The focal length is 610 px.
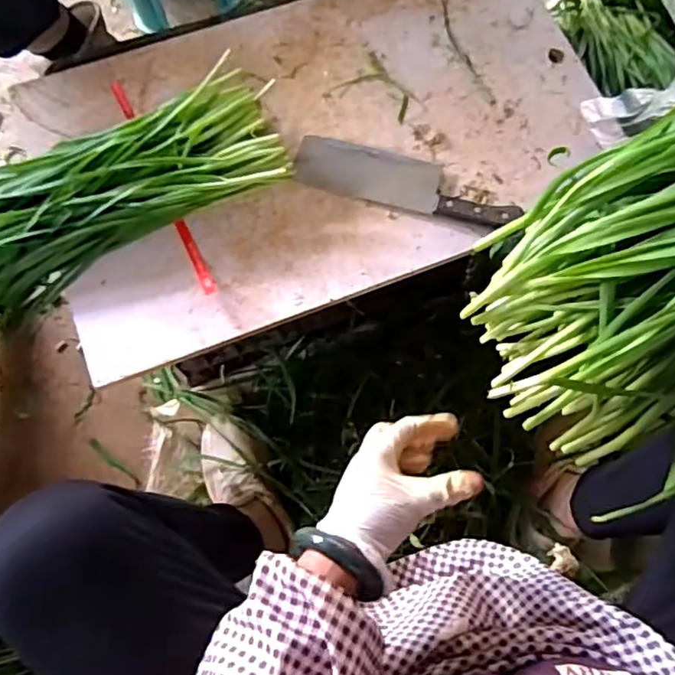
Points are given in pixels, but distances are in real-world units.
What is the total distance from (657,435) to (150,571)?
44.7 cm

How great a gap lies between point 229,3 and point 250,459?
725mm

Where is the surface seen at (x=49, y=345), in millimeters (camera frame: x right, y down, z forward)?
(-401, 15, 901)

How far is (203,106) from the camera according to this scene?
2.056 feet

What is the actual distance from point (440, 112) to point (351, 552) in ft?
1.621

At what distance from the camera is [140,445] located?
0.848m

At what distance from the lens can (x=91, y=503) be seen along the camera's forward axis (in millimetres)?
444

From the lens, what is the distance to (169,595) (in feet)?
1.457

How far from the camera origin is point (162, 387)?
0.892m

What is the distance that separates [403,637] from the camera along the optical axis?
17.95 inches

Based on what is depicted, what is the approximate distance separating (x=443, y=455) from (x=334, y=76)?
18.46 inches

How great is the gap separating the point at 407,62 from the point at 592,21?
0.294 metres

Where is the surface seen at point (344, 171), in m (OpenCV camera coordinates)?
(0.012, -0.176, 0.665)

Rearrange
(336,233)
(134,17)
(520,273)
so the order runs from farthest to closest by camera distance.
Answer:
(134,17), (336,233), (520,273)

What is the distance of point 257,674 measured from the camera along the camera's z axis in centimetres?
34.5

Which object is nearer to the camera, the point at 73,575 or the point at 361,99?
the point at 73,575

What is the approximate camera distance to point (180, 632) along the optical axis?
441 millimetres

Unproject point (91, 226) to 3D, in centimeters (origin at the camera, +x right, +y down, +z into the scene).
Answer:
(-23.7, -10.7, 62.7)

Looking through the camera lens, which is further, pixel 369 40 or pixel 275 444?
pixel 275 444

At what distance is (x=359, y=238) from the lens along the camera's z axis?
646 mm

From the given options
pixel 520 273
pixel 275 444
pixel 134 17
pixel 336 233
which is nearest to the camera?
pixel 520 273

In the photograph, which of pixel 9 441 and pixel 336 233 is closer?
pixel 336 233

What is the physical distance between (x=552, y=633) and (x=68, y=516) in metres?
0.363
